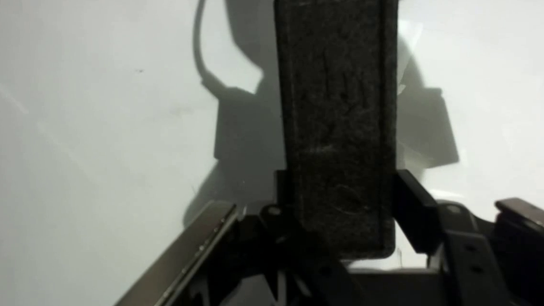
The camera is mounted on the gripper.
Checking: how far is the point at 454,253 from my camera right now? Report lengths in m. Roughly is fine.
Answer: 0.09m.
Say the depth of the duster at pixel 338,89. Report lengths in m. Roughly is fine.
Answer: 0.15m.
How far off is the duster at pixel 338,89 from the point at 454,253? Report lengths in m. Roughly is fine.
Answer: 0.08m.
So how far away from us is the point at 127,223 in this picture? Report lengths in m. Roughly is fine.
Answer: 0.23m.
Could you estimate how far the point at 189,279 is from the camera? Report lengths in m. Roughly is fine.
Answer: 0.09m.
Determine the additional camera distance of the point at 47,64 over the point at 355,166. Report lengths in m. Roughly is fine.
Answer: 0.11m.
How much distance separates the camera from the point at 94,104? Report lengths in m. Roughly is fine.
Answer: 0.25m.
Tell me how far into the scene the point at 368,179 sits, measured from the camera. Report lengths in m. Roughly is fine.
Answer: 0.16m.
